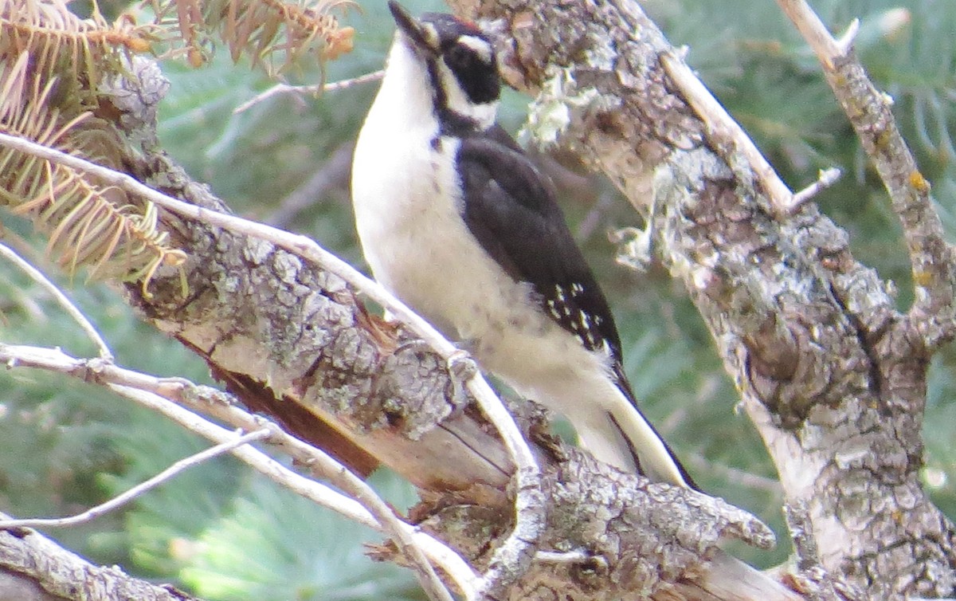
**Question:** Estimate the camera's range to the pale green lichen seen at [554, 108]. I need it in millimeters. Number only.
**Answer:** 745

